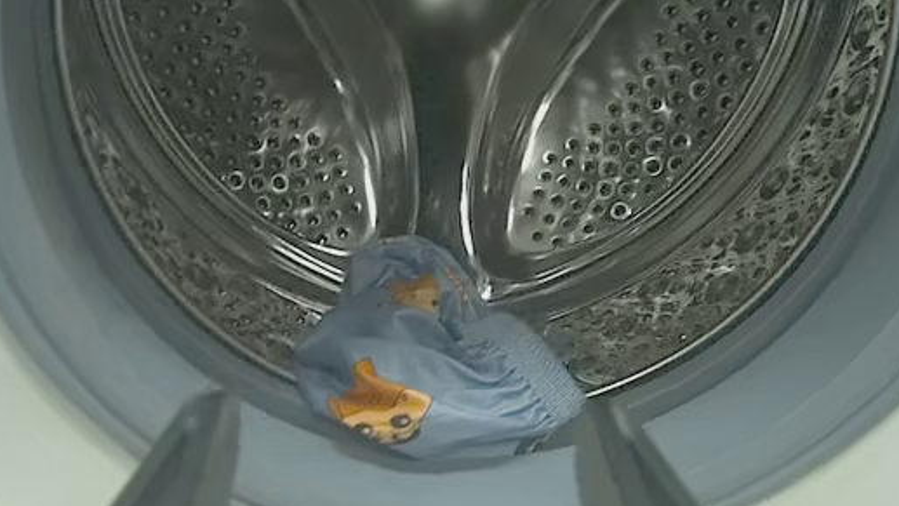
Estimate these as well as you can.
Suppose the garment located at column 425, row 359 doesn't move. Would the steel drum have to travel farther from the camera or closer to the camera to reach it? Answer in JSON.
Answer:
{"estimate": "closer"}
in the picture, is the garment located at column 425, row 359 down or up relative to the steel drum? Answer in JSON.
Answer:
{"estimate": "down"}
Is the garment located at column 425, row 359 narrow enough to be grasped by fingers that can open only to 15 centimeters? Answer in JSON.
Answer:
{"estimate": true}
